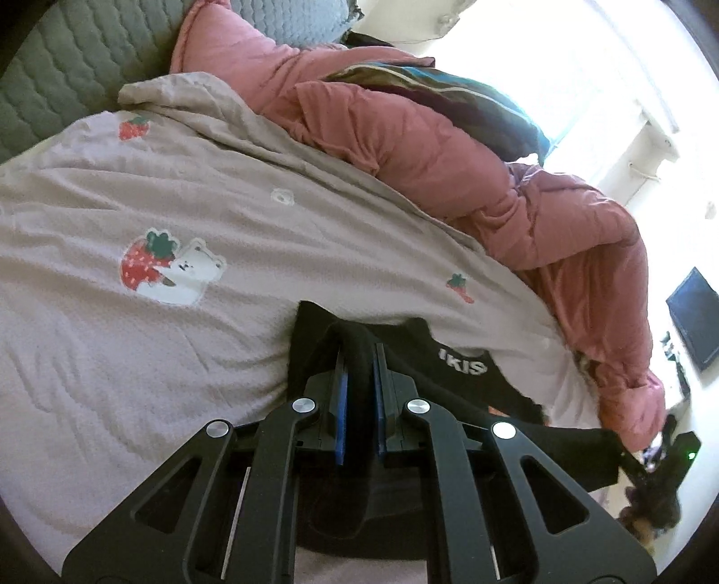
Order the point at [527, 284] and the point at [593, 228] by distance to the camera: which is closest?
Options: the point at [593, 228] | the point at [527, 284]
the point at [593, 228]
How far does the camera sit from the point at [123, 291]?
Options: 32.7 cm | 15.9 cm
15.9 cm
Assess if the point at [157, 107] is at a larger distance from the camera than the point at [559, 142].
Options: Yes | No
No
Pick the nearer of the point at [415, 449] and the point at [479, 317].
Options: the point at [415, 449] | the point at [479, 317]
the point at [415, 449]
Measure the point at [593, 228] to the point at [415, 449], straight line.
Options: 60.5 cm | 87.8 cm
60.5 cm
